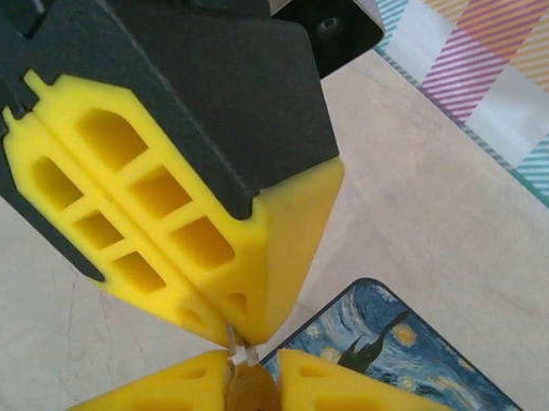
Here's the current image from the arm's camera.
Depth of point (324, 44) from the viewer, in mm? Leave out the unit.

147

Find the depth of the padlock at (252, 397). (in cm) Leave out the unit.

8.6

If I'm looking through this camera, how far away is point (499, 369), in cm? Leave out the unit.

32.2

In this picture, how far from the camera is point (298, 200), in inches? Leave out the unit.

2.9

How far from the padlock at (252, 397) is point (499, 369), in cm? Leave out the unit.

30.4

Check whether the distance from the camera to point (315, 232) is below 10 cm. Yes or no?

yes

